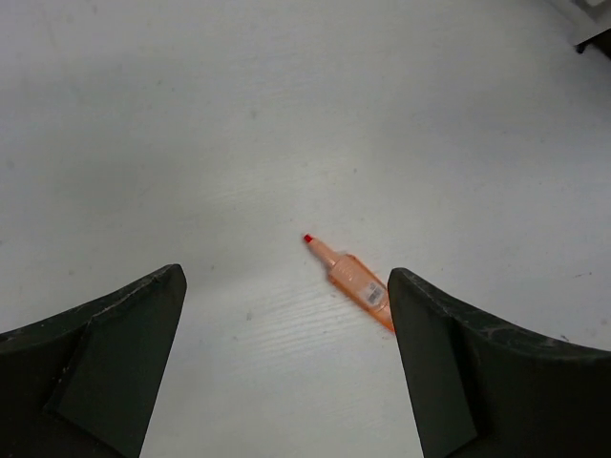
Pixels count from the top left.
<question>Determine the left-right offset of the orange marker seen at (348, 274) from the fingertips. Measure in cm.</question>
<answer>4.3 centimetres to the right</answer>
